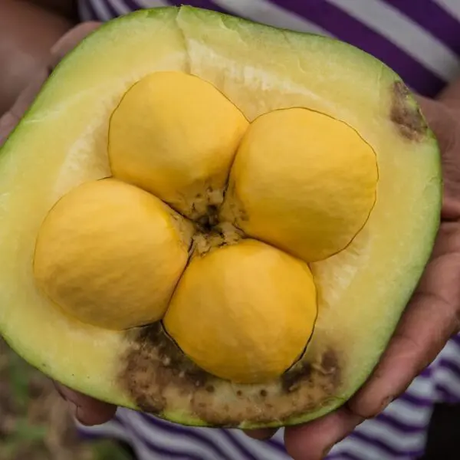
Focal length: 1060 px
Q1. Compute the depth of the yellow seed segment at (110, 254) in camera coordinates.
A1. 15.2 inches

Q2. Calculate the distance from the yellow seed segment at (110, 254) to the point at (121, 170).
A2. 1.5 inches

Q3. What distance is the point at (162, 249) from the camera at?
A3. 15.4 inches

